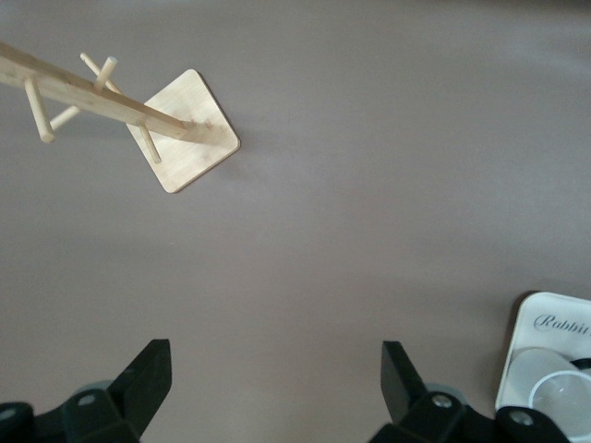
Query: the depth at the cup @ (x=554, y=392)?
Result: The camera is 21.4 in from the cup @ (x=554, y=392).
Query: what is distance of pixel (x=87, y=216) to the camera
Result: 26.5 in, roughly.
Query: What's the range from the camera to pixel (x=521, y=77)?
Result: About 20.8 in.
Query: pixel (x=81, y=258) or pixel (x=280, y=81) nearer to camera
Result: Closer: pixel (x=280, y=81)
